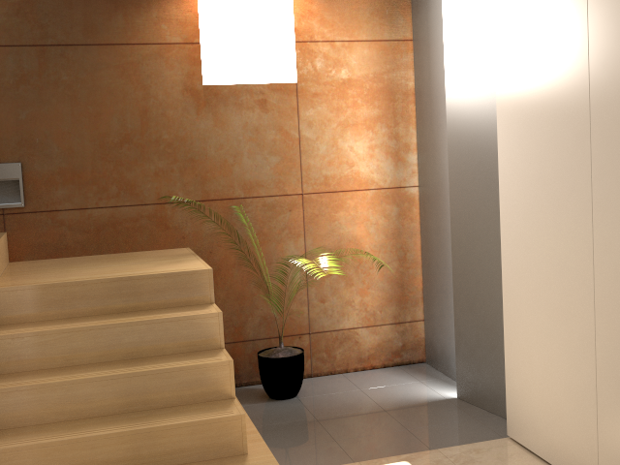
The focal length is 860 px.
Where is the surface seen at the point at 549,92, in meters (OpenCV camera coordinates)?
(1.03, -0.60, 3.62)

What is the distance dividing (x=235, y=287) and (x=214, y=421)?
71.6 inches

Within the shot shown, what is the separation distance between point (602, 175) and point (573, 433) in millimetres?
1143

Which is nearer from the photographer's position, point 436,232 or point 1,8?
point 1,8

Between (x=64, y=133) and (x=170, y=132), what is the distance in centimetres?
62

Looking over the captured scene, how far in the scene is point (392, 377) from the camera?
18.3 feet

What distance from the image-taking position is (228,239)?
5.46m

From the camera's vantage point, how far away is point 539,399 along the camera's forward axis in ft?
12.9

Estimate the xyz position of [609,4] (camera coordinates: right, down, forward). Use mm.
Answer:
(1124, -856, 3159)

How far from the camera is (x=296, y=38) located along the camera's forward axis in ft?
17.9

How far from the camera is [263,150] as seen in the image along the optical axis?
5459 mm

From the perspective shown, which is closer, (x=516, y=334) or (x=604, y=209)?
(x=604, y=209)

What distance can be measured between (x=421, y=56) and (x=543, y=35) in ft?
6.31

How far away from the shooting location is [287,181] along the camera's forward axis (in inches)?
217

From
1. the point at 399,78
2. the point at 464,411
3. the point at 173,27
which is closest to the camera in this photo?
the point at 464,411

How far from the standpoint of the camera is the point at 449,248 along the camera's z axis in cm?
532

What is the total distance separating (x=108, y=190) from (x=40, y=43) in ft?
3.08

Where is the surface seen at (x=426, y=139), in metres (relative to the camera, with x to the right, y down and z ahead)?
(0.76, -0.61, 5.54)

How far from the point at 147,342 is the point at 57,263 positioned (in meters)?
1.10

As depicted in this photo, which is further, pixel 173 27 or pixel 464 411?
pixel 173 27

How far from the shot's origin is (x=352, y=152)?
5614 millimetres

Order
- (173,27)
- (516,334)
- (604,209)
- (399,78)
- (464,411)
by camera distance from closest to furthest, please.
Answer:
1. (604,209)
2. (516,334)
3. (464,411)
4. (173,27)
5. (399,78)

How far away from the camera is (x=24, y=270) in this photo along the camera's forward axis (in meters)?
4.74
